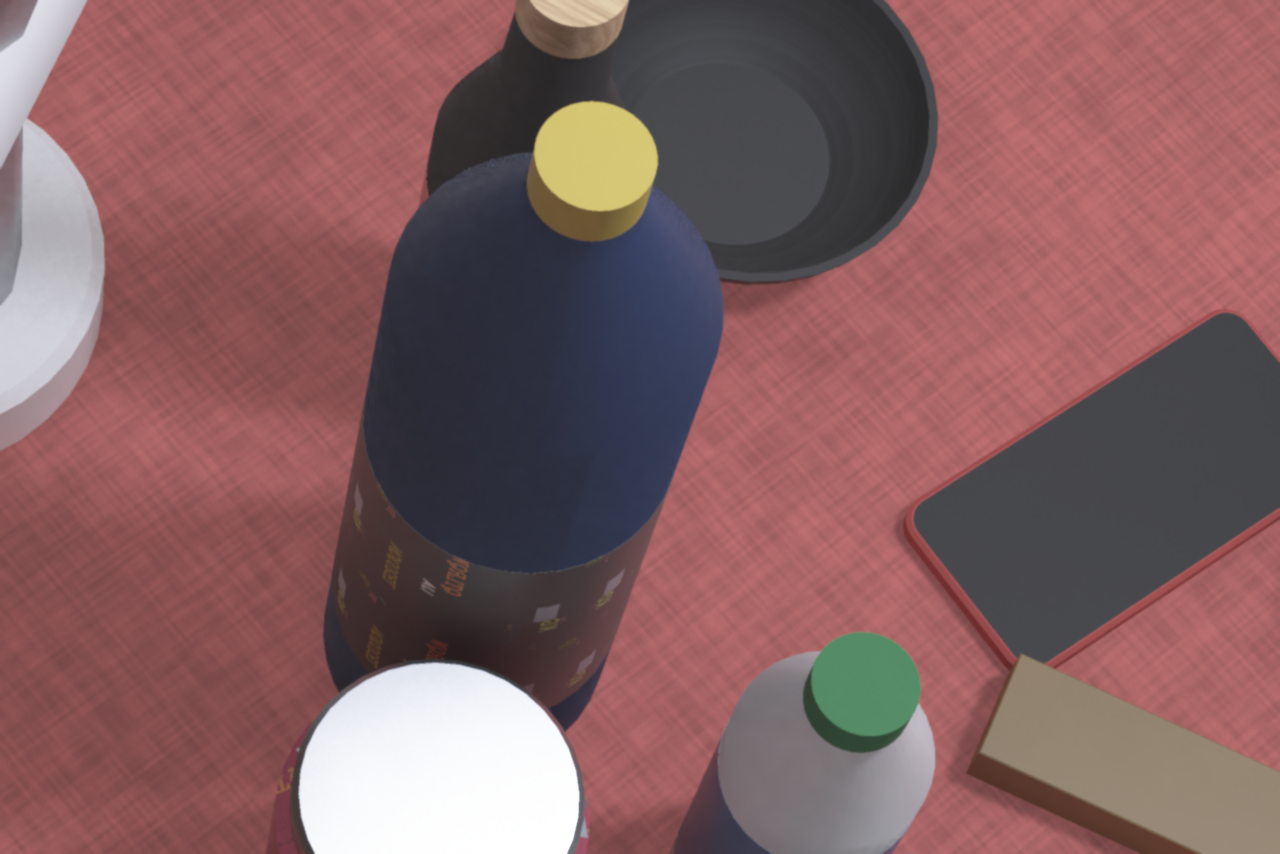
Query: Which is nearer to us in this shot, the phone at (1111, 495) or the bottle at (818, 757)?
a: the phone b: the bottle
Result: b: the bottle
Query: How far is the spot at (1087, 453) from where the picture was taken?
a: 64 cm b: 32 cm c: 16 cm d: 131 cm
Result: d: 131 cm
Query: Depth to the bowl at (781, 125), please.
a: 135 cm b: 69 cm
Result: a: 135 cm
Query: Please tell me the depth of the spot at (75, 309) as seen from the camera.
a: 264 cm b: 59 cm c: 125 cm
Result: c: 125 cm
